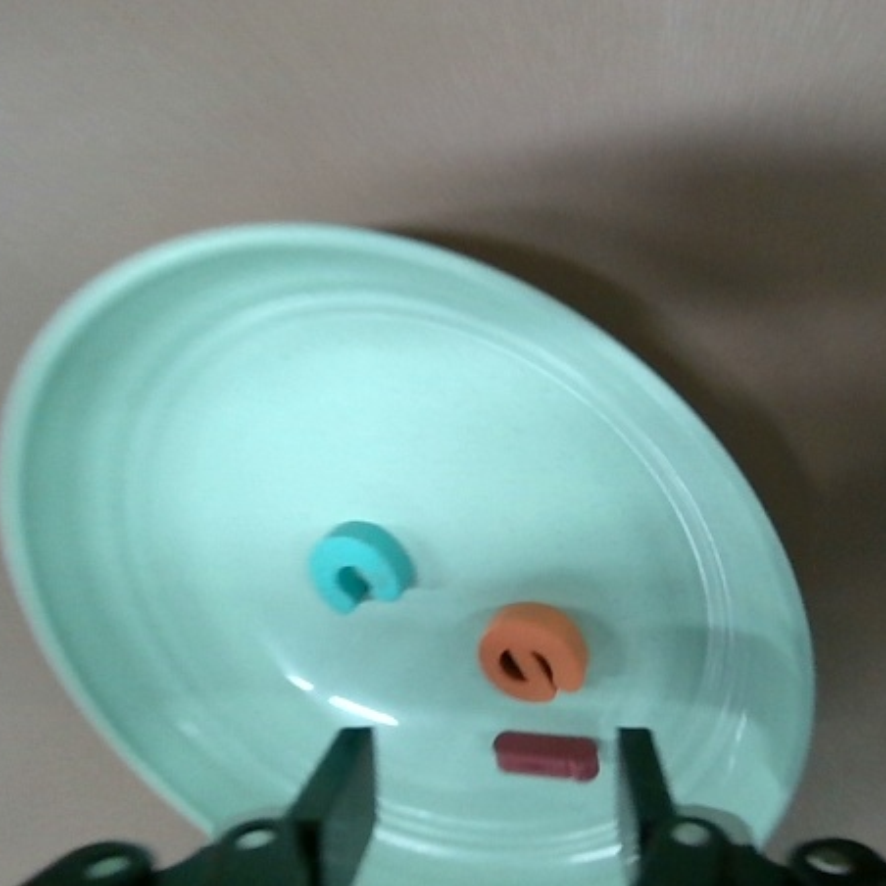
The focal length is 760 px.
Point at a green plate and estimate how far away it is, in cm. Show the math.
Pixel: (146, 391)
Endpoints: (19, 369), (794, 791)
Size in pixels = √((794 - 19)² + (791 - 369)²) = 882 px
Actual size ≈ 19.1 cm
Distance from the camera = focal length × actual size / size in pixels = 760 × 19.1 / 882 = 16.5 cm
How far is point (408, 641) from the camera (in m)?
0.194
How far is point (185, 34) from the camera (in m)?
0.146
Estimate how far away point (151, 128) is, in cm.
15.6
